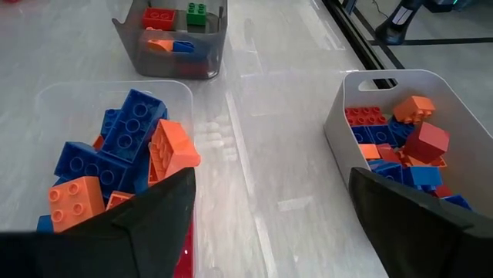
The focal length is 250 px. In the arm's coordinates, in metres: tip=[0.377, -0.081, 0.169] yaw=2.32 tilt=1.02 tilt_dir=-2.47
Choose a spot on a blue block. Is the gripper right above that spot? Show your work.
Blue block: at (142, 111)
Where the gripper would land: (237, 265)
Gap right in the image ≈ -0.101 m
Gap up in the image ≈ 0.117 m
Image right, in the arm's axes = (cos(yaw), sin(yaw)) = (cos(2.32), sin(2.32)) = (-0.681, 0.732)
Image up, in the arm's axes = (-sin(yaw), cos(yaw)) = (-0.732, -0.681)
Move = gap right × image right + gap up × image up = -0.101 × (-0.681, 0.732) + 0.117 × (-0.732, -0.681) = (-0.017, -0.154) m
Goal = tip + move = (0.377, -0.081) + (-0.017, -0.154) = (0.360, -0.235) m
Distance to move = √((-0.017)² + (-0.154)²) = 0.155 m
Lined up (within 0.02 m)? 0.155 ≥ 0.02, so no
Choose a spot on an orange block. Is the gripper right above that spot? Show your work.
Orange block: at (74, 197)
Where the gripper would land: (237, 265)
Gap right in the image ≈ -0.136 m
Gap up in the image ≈ 0.033 m
Image right, in the arm's axes = (cos(yaw), sin(yaw)) = (cos(2.32), sin(2.32)) = (-0.681, 0.732)
Image up, in the arm's axes = (-sin(yaw), cos(yaw)) = (-0.732, -0.681)
Move = gap right × image right + gap up × image up = -0.136 × (-0.681, 0.732) + 0.033 × (-0.732, -0.681) = (0.068, -0.122) m
Goal = tip + move = (0.377, -0.081) + (0.068, -0.122) = (0.445, -0.203) m
Distance to move = √(0.068² + (-0.122)²) = 0.140 m
Lined up (within 0.02 m)? 0.140 ≥ 0.02, so no
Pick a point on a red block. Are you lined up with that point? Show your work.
Red block: at (427, 143)
Where the gripper would land: (237, 265)
Gap right in the image ≈ 0.200 m
Gap up in the image ≈ 0.112 m
Image right, in the arm's axes = (cos(yaw), sin(yaw)) = (cos(2.32), sin(2.32)) = (-0.681, 0.732)
Image up, in the arm's axes = (-sin(yaw), cos(yaw)) = (-0.732, -0.681)
Move = gap right × image right + gap up × image up = 0.200 × (-0.681, 0.732) + 0.112 × (-0.732, -0.681) = (-0.218, 0.070) m
Goal = tip + move = (0.377, -0.081) + (-0.218, 0.070) = (0.159, -0.011) m
Distance to move = √((-0.218)² + 0.070²) = 0.229 m
Lined up (within 0.02 m)? 0.229 ≥ 0.02, so no
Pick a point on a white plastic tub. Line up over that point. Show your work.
White plastic tub: at (467, 173)
Where the gripper would land: (237, 265)
Gap right in the image ≈ 0.256 m
Gap up in the image ≈ 0.091 m
Image right, in the arm's axes = (cos(yaw), sin(yaw)) = (cos(2.32), sin(2.32)) = (-0.681, 0.732)
Image up, in the arm's axes = (-sin(yaw), cos(yaw)) = (-0.732, -0.681)
Move = gap right × image right + gap up × image up = 0.256 × (-0.681, 0.732) + 0.091 × (-0.732, -0.681) = (-0.241, 0.125) m
Goal = tip + move = (0.377, -0.081) + (-0.241, 0.125) = (0.136, 0.044) m
Distance to move = √((-0.241)² + 0.125²) = 0.271 m
Lined up already (within 0.02 m)? 0.271 ≥ 0.02, so no
